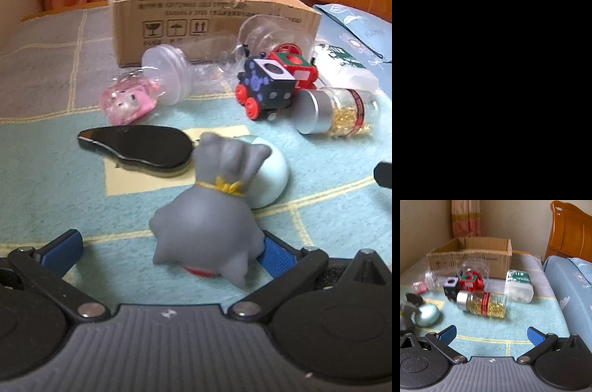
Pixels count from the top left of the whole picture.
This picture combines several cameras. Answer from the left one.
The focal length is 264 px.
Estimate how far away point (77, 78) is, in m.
0.249
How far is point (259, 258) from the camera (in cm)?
12.7
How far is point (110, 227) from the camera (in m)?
0.154
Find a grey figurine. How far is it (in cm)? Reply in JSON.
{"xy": [207, 226], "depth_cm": 11.4}
